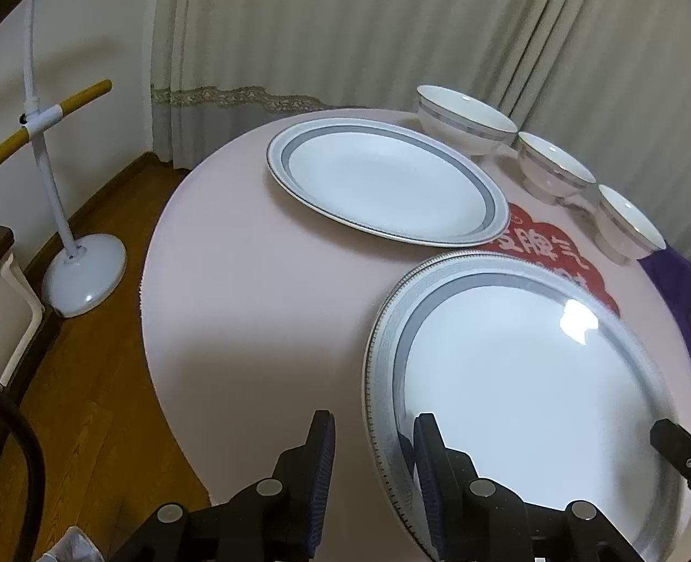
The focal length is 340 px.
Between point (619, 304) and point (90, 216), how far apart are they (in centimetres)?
187.8

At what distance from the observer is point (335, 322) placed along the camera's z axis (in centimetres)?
21.3

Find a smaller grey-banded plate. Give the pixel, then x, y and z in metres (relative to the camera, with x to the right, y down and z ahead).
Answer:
(387, 185), at (0.039, -0.094, 0.319)

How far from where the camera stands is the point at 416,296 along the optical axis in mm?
168

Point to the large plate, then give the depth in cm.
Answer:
(523,393), 16.1 cm

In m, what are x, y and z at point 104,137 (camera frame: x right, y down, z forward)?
(-1.143, -0.730, 1.202)

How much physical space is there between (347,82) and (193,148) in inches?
31.95

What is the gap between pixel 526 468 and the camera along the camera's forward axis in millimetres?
132

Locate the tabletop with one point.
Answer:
[239, 294]

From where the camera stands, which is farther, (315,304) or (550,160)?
(550,160)

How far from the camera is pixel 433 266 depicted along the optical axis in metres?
0.184

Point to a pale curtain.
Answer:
[370, 26]

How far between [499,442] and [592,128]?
1.372 m

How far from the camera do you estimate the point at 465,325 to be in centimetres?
17.5

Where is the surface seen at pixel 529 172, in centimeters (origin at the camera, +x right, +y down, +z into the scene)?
(22.2, -14.2, 36.1)

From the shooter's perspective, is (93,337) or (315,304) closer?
(315,304)

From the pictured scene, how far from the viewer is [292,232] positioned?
27.0 cm

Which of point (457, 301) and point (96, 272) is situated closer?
point (457, 301)

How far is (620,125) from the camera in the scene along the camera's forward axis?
0.879 meters

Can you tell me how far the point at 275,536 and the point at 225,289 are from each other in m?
0.186

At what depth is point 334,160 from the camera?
13.38 inches
